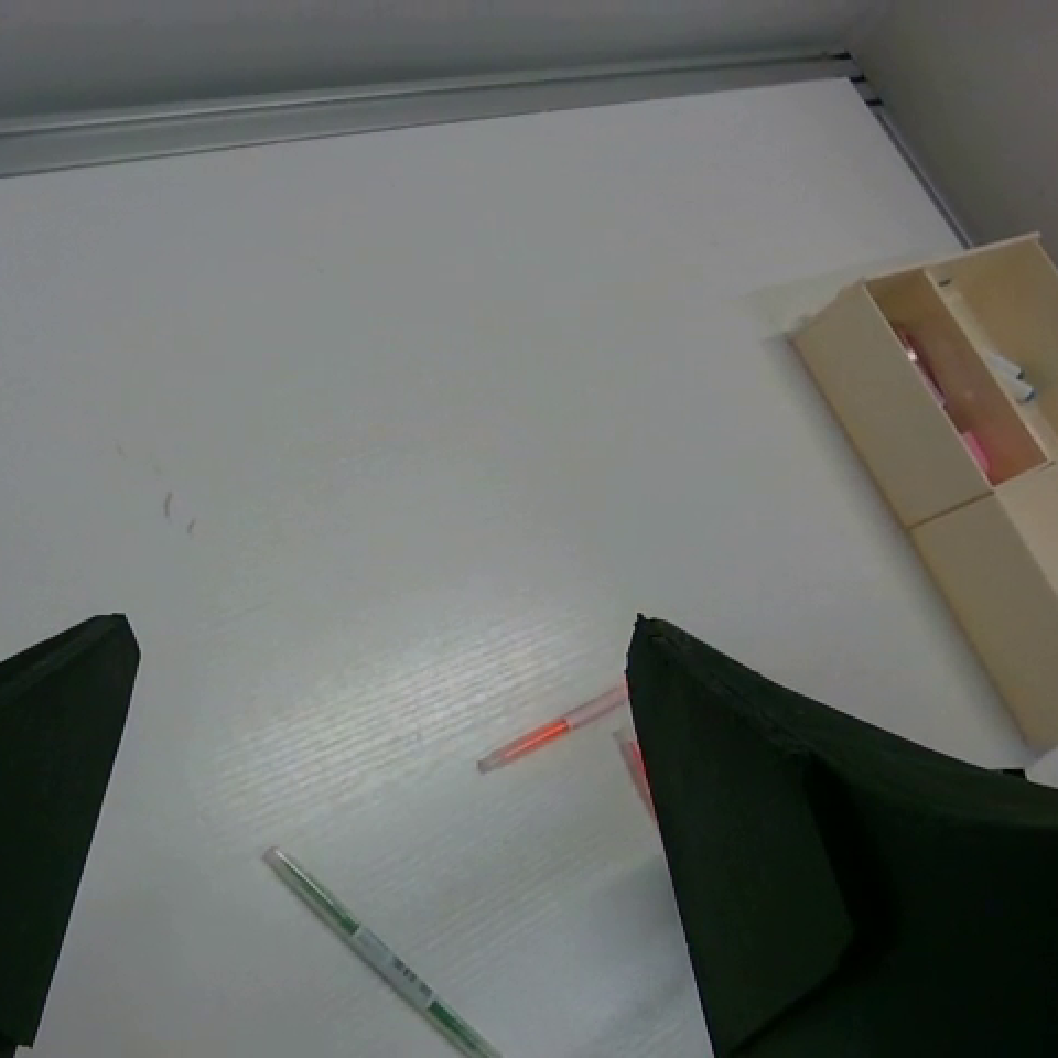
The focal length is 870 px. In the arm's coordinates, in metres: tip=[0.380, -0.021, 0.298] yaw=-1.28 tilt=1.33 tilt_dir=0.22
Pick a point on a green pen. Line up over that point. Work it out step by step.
Green pen: pixel (371, 953)
Going straight down, the gripper lands at: (223, 829)
Offset right in the picture ≈ 0.072 m
Offset up in the picture ≈ -0.053 m
Picture right, in the arm's axes = (cos(yaw), sin(yaw)) = (cos(-1.28), sin(-1.28)) = (0.287, -0.958)
Picture up, in the arm's axes = (-sin(yaw), cos(yaw)) = (0.958, 0.287)
Move = offset right * picture right + offset up * picture up = 0.072 * (0.287, -0.958) + (-0.053) * (0.958, 0.287) = (-0.030, -0.084) m
Target = tip + move = (0.380, -0.021) + (-0.030, -0.084) = (0.350, -0.105) m
Distance to move = sqrt((-0.030)^2 + (-0.084)^2) = 0.089 m
Lined up to begin with (within 0.02 m)? 0.089 >= 0.02, so no
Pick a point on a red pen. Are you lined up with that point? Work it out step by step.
Red pen: pixel (554, 728)
Going straight down, the gripper lands at: (223, 829)
Offset right in the picture ≈ 0.173 m
Offset up in the picture ≈ 0.058 m
Picture right, in the arm's axes = (cos(yaw), sin(yaw)) = (cos(-1.28), sin(-1.28)) = (0.287, -0.958)
Picture up, in the arm's axes = (-sin(yaw), cos(yaw)) = (0.958, 0.287)
Move = offset right * picture right + offset up * picture up = 0.173 * (0.287, -0.958) + 0.058 * (0.958, 0.287) = (0.105, -0.149) m
Target = tip + move = (0.380, -0.021) + (0.105, -0.149) = (0.485, -0.170) m
Distance to move = sqrt(0.105^2 + (-0.149)^2) = 0.182 m
Lined up (within 0.02 m)? 0.182 >= 0.02, so no
